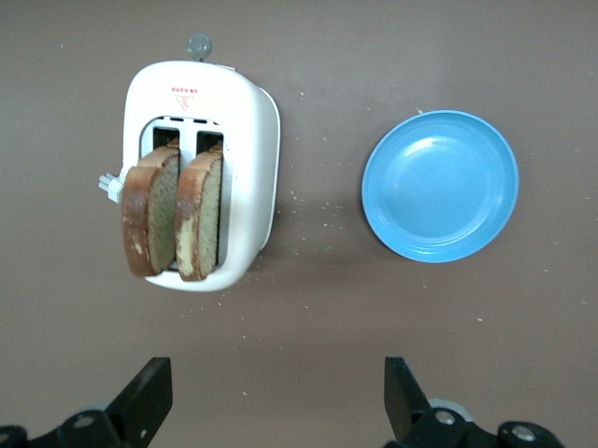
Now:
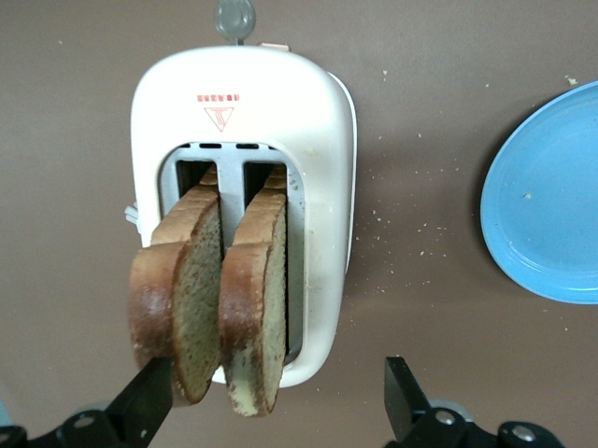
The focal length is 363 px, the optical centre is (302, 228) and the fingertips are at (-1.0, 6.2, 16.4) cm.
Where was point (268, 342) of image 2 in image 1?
[203, 230]
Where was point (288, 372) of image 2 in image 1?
[215, 275]
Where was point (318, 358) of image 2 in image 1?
[237, 266]
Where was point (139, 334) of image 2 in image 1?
[127, 212]
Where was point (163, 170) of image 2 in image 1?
[144, 133]
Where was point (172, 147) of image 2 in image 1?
[152, 118]
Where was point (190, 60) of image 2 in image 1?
[168, 66]
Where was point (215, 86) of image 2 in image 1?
[183, 83]
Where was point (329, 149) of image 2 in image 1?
[249, 126]
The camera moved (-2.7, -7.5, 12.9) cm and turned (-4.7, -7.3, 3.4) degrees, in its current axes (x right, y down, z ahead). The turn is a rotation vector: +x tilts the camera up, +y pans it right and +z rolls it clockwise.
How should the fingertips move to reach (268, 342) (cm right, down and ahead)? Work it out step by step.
Same point in image 1: (203, 230)
Lens distortion: small
Corrected for the turn = (203, 230) rotated by (4.7, 7.3, -3.4) degrees = (251, 205)
Parallax in y = 205 − 342 = -137 px
Pixels from centre = 205 − 228 = -23 px
Depth = (focal length × move down − pixels from centre × move ahead) ÷ parallax = (363 × (-7.5) − (-23) × 12.9) ÷ (-137) = (-2722.5 − (-296.7)) ÷ (-137) = -2425.8 ÷ (-137) = 17.7 cm
Right of the camera = (x − centre x) × depth ÷ focal length = (268 − 302) × 17.7 ÷ 363 = -1.7 cm
Down from the camera = (y − centre y) × depth ÷ focal length = (342 − 228) × 17.7 ÷ 363 = 5.6 cm
From the fingertips = (right, down, depth) − fingertips = (-1.7, 5.6, 17.7) − (-1.0, 6.2, 16.4) = (-0.7, -0.6, 1.3) cm
Between the fingers? maybe
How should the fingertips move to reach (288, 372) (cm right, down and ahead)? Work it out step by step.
Same point in image 1: (215, 275)
Lens distortion: small
Corrected for the turn = (215, 275) rotated by (4.7, 7.3, -3.4) degrees = (265, 248)
Parallax in y = 248 − 372 = -124 px
Pixels from centre = 248 − 228 = 20 px
Depth = (focal length × move down − pixels from centre × move ahead) ÷ parallax = (363 × (-7.5) − 20 × 12.9) ÷ (-124) = (-2722.5 − 258) ÷ (-124) = -2980.5 ÷ (-124) = 24.0 cm
Right of the camera = (x − centre x) × depth ÷ focal length = (288 − 302) × 24.0 ÷ 363 = -0.9 cm
Down from the camera = (y − centre y) × depth ÷ focal length = (372 − 228) × 24.0 ÷ 363 = 9.5 cm
From the fingertips = (right, down, depth) − fingertips = (-0.9, 9.5, 24.0) − (-1.0, 6.2, 16.4) = (0.1, 3.3, 7.6) cm
Between the fingers? no
